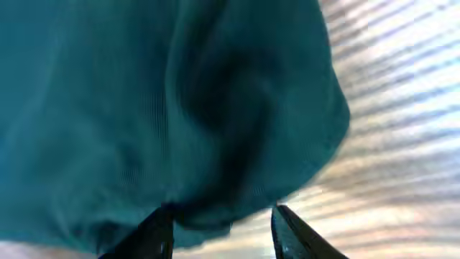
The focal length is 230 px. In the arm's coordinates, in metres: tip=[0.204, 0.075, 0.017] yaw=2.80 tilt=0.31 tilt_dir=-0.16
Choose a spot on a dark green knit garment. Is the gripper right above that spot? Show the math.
Dark green knit garment: pixel (173, 104)
Spot straight below the gripper: (238, 186)
Gap right in the picture ≈ -0.030 m
Gap up in the picture ≈ 0.038 m
Picture right, in the arm's axes = (cos(yaw), sin(yaw)) = (cos(2.80), sin(2.80)) = (-0.942, 0.335)
Picture up, in the arm's axes = (-sin(yaw), cos(yaw)) = (-0.335, -0.942)
Move = gap right · picture right + gap up · picture up = -0.030 · (-0.942, 0.335) + 0.038 · (-0.335, -0.942) = (0.016, -0.046) m
Goal = tip + move = (0.204, 0.075) + (0.016, -0.046) = (0.220, 0.029) m
Length of the move = √(0.016² + (-0.046)²) = 0.049 m
Lined up (within 0.02 m)? 0.049 ≥ 0.02, so no
